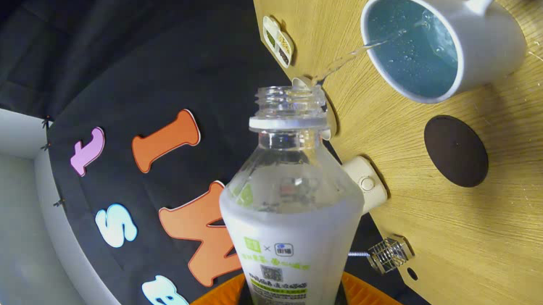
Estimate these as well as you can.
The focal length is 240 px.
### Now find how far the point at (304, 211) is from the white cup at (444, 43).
19.0cm

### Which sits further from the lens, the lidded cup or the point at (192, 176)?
not in frame

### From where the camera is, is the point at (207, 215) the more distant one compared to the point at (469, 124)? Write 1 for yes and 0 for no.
1

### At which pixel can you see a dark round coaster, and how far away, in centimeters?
(457, 151), 22.0cm

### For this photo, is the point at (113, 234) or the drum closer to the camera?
no drum in view

